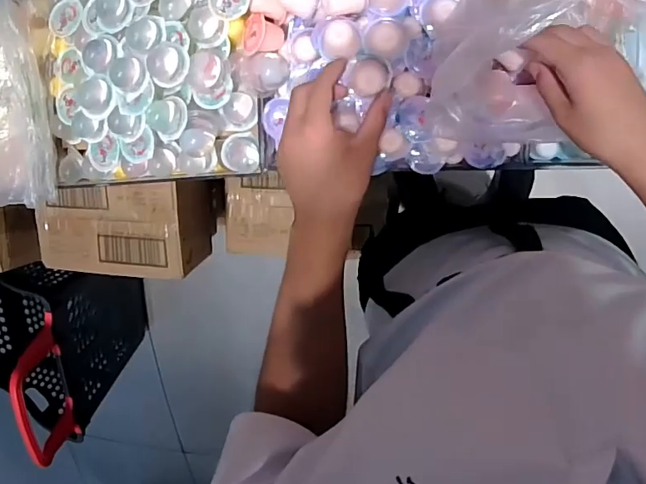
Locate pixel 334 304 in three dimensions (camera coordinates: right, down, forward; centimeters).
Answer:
(0.9, 5.9, 49.1)

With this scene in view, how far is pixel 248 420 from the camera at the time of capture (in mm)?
421

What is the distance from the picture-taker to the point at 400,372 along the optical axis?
36.9 centimetres

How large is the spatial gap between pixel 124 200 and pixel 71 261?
7.55 inches

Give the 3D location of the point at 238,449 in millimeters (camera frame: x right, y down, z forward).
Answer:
(-71, 160, 369)

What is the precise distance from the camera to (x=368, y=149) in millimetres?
462

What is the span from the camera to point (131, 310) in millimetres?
1548

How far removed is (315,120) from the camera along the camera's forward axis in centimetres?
43.7

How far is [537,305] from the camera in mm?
364

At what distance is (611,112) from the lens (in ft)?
1.105

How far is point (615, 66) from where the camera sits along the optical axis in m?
0.332

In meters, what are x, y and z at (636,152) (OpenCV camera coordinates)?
(0.238, -0.063, 0.334)

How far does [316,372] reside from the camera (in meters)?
0.467
